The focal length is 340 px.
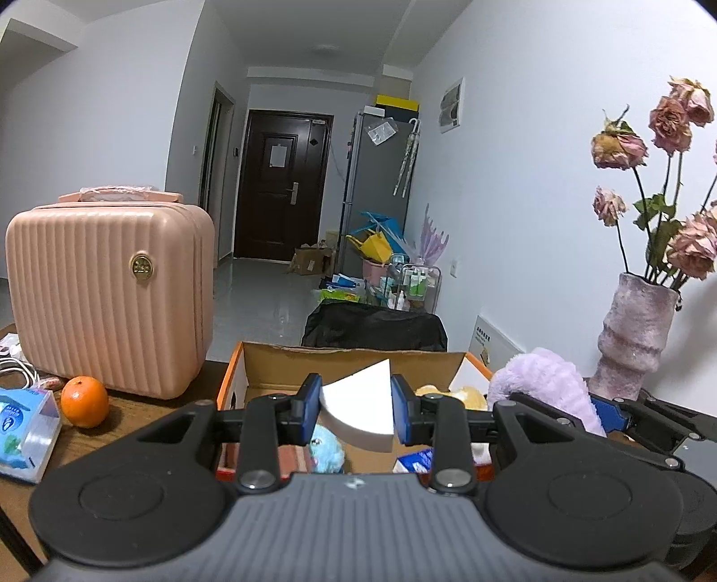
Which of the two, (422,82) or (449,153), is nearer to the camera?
(449,153)

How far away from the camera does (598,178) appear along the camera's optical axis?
2.421ft

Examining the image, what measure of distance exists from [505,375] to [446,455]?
131 mm

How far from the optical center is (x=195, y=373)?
0.374 metres

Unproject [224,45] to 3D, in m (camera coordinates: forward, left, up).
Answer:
(2.422, 1.313, 2.512)

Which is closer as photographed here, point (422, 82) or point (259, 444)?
point (259, 444)

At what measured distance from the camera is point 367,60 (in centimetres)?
312.9

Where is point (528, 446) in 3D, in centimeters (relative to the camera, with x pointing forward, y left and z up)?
(6.8, -4.2, -3.6)

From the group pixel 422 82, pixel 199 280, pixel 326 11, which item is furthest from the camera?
pixel 422 82

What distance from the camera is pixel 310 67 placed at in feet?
11.506

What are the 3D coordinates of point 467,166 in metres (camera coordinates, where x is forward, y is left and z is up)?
(1.659, -0.601, 0.722)

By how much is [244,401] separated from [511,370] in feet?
1.075

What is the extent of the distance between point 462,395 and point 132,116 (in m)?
2.847

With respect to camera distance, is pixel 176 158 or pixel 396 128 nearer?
pixel 176 158

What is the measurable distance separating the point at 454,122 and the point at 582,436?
2144 millimetres

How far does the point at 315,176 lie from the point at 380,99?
1.819 meters

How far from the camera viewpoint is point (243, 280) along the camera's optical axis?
138.21 inches

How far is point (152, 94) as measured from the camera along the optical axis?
1.856 m

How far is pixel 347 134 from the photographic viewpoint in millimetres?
4130

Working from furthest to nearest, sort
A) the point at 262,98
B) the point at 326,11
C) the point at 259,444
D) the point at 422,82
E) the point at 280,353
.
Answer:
the point at 262,98, the point at 422,82, the point at 326,11, the point at 280,353, the point at 259,444

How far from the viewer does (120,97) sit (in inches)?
70.89

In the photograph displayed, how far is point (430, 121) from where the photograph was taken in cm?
230.9

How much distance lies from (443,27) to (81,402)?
116.88 inches
